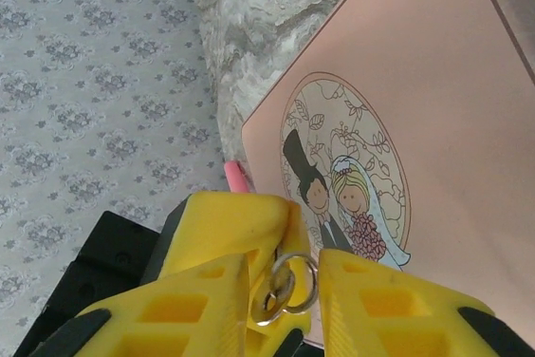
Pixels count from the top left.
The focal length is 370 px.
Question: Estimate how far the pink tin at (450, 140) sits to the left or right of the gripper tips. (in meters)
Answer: right 0.061 meters

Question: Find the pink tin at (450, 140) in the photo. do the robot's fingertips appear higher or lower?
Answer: lower

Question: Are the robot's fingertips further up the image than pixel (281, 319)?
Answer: yes

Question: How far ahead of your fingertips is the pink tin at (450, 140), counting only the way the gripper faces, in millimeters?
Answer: 51 millimeters

